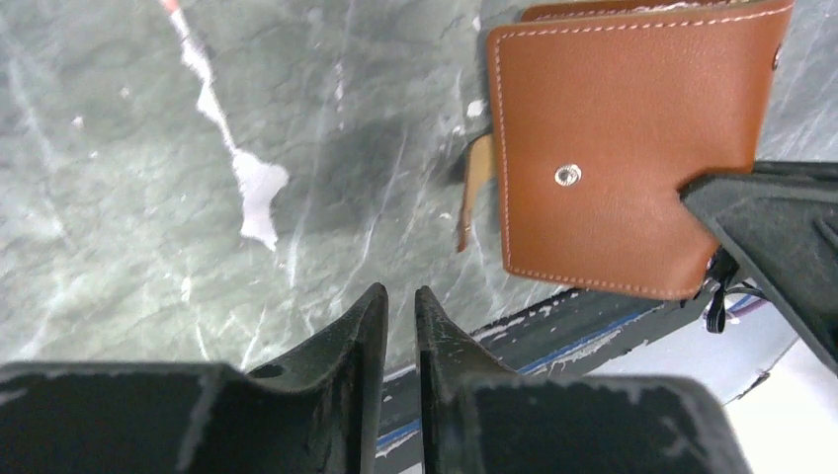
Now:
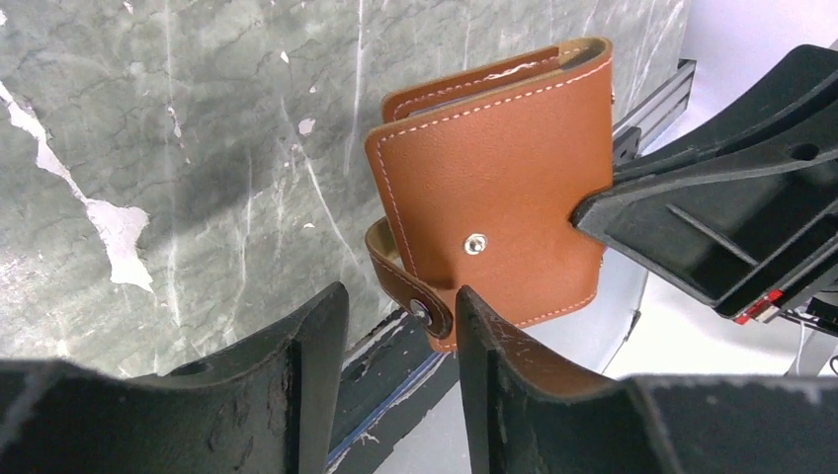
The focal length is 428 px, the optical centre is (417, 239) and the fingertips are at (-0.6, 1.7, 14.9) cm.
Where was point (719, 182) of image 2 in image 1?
out of view
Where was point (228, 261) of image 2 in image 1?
[354, 236]
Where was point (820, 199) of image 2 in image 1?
out of view
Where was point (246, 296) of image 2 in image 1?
[362, 273]
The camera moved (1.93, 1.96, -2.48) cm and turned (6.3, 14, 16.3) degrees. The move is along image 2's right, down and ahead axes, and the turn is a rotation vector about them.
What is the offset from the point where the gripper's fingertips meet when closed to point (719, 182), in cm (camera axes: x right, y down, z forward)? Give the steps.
In image 1: out of view, so can't triangulate
Depth by eye ~ 15.6 cm
Right of the camera ~ 11.2 cm
Down from the camera ~ -2.1 cm
Offset = (right, down, depth) - fingertips = (11.2, -2.1, 15.6) - (-0.6, 1.7, 14.9) = (11.8, -3.8, 0.7) cm
Between the fingers? no
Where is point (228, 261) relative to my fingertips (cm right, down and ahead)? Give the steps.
In image 1: (354, 236)
Lens distortion: small
Without the rotation = (354, 236) rotated by (-6.3, -14, -16.3) degrees = (250, 319)
Disparity in y = 319 - 261 = 58 px
Pixels from centre = 319 - 239 = 80 px
Depth = (focal length * move down - pixels from centre * move ahead) / disparity = (428 * 1.96 - 80 * (-2.48)) / 58 = (838.88 - (-198.4)) / 58 = 1037.28 / 58 = 17.9 cm
Right of the camera = (x - centre x) * depth / focal length = (228 - 417) * 17.9 / 428 = -7.9 cm
Down from the camera = (y - centre y) * depth / focal length = (261 - 239) * 17.9 / 428 = 0.9 cm
Offset = (right, down, depth) - fingertips = (-7.9, 0.9, 17.9) - (-0.6, 1.7, 14.9) = (-7.3, -0.8, 3.0) cm
Between the fingers? no
